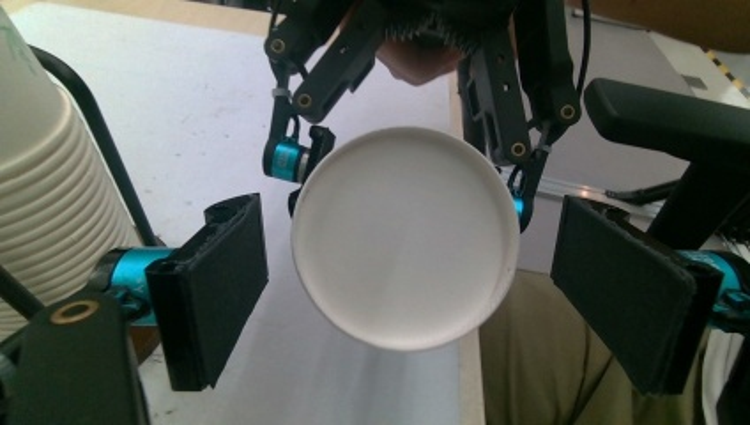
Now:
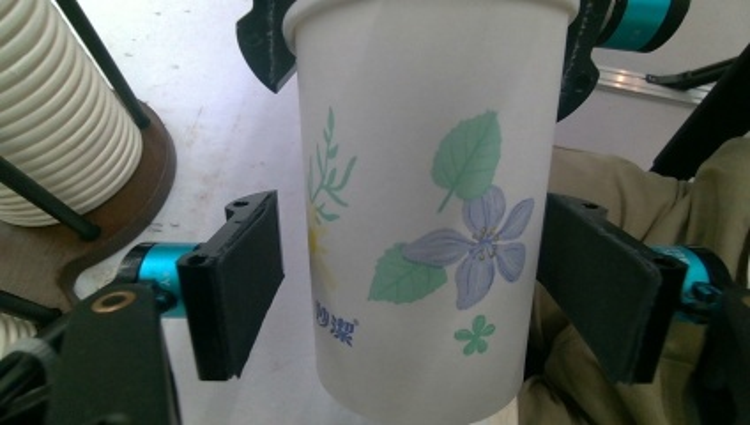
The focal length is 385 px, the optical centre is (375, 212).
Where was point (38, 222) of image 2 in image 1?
hidden
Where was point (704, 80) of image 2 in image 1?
[656, 197]
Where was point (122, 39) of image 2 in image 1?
[145, 177]
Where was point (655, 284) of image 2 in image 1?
on the gripper
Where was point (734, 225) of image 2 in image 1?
hidden
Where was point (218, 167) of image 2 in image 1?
hidden
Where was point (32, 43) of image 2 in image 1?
[92, 214]
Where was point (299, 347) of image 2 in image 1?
out of view
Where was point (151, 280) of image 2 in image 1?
on the gripper
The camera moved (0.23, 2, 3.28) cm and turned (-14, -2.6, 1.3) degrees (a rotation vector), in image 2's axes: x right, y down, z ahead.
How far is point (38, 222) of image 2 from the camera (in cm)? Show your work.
Match in image 1: hidden, so can't triangulate
Depth ≈ 16.9 cm
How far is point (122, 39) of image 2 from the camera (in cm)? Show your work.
Match in image 1: (145, 177)
Lens distortion: small
With the camera's turn undone = (145, 177) rotated by (14, 2.6, -1.3) degrees = (155, 86)
Shift in y = 86 - 39 = 47 px
Pixels from centre = 86 - 212 = -126 px
Depth = (focal length × move down - pixels from centre × move ahead) / shift = (385 × 2 - (-126) × 3.28) / 47 = (770 - (-413.28)) / 47 = 1183.28 / 47 = 25.2 cm
